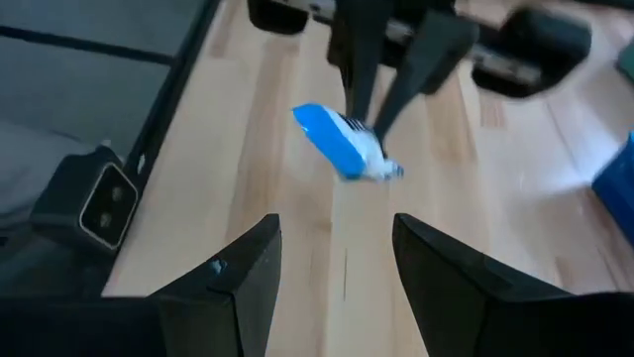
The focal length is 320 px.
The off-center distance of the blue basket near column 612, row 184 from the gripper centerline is 242 mm to the right.
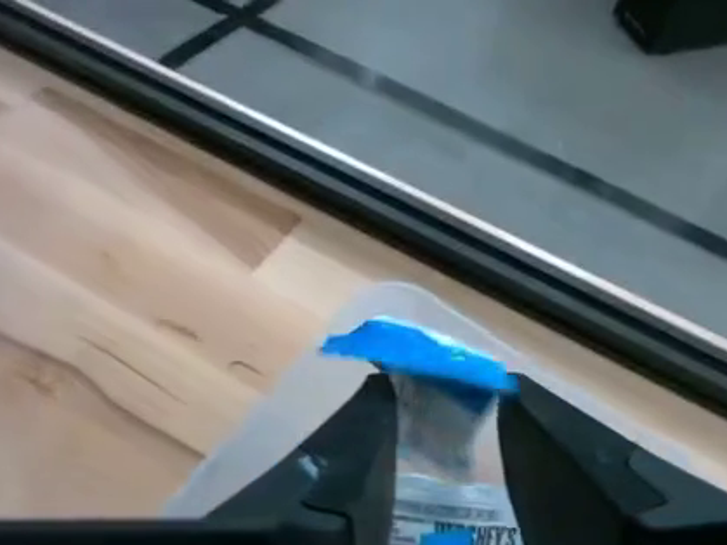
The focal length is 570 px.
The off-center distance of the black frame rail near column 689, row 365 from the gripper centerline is 114 mm to the right.
